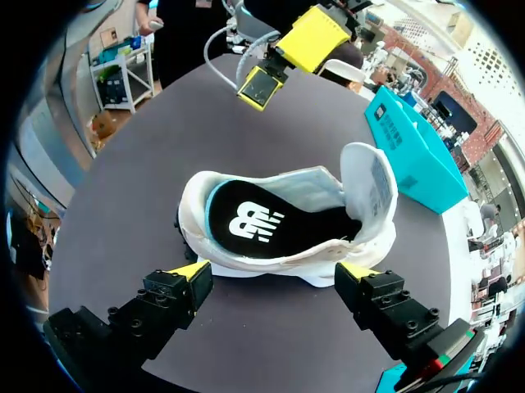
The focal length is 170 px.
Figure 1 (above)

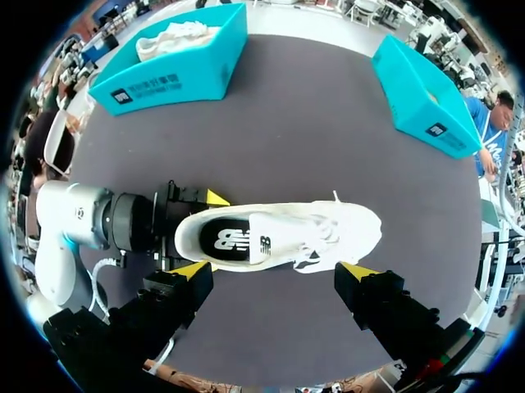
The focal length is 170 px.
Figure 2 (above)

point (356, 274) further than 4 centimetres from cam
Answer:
yes
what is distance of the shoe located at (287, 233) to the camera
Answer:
17.9 centimetres
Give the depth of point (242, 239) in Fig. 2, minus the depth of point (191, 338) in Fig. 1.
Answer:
9.5 centimetres
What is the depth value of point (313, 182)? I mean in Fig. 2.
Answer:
28.9 centimetres
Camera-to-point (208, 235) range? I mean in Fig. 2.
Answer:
22.6 centimetres
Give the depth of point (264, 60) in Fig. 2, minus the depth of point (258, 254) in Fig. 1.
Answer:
19.6 centimetres
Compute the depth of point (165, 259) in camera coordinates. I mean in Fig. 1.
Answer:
17.7 centimetres
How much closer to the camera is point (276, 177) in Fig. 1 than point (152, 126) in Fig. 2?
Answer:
12.3 centimetres
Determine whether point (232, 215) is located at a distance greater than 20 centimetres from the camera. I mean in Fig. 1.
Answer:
no
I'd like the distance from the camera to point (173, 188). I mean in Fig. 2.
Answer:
21.5 centimetres
